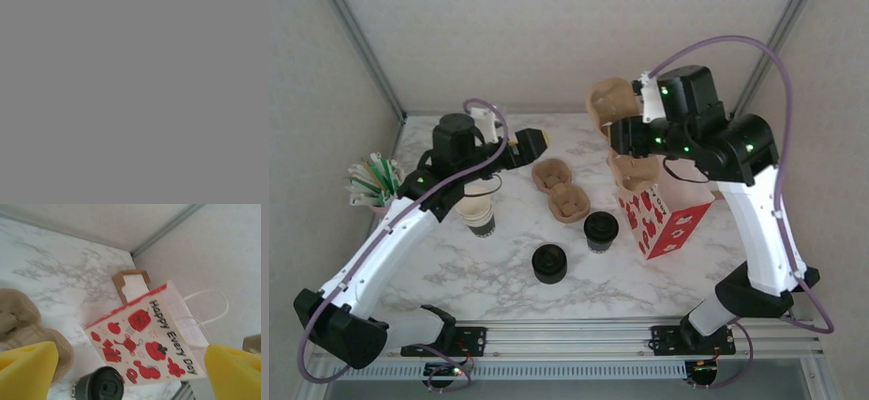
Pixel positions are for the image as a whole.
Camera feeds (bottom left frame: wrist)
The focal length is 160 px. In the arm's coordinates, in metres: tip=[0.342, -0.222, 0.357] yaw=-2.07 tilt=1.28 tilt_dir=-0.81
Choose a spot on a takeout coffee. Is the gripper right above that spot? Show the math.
Takeout coffee: pixel (102, 389)
Where the gripper would land: (0, 393)
Offset right in the picture ≈ 0.139 m
Offset up in the picture ≈ 0.011 m
Picture right, in the arm's axes = (cos(yaw), sin(yaw)) = (cos(-2.07), sin(-2.07)) = (-0.479, -0.878)
Picture up, in the arm's axes = (-sin(yaw), cos(yaw)) = (0.878, -0.479)
Move = offset right × picture right + offset up × picture up = 0.139 × (-0.479, -0.878) + 0.011 × (0.878, -0.479) = (-0.057, -0.127) m
Goal = tip + move = (0.342, -0.222) + (-0.057, -0.127) = (0.285, -0.349) m
Distance to move = √((-0.057)² + (-0.127)²) = 0.139 m
Lined up (within 0.02 m)? 0.139 ≥ 0.02, so no
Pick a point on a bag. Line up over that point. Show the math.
Bag: pixel (140, 331)
Where the gripper would land: (0, 393)
Offset right in the picture ≈ 0.182 m
Offset up in the picture ≈ 0.128 m
Picture right, in the arm's axes = (cos(yaw), sin(yaw)) = (cos(-2.07), sin(-2.07)) = (-0.479, -0.878)
Picture up, in the arm's axes = (-sin(yaw), cos(yaw)) = (0.878, -0.479)
Move = offset right × picture right + offset up × picture up = 0.182 × (-0.479, -0.878) + 0.128 × (0.878, -0.479) = (0.025, -0.221) m
Goal = tip + move = (0.342, -0.222) + (0.025, -0.221) = (0.367, -0.443) m
Distance to move = √(0.025² + (-0.221)²) = 0.222 m
Already lined up (within 0.02 m)? 0.222 ≥ 0.02, so no
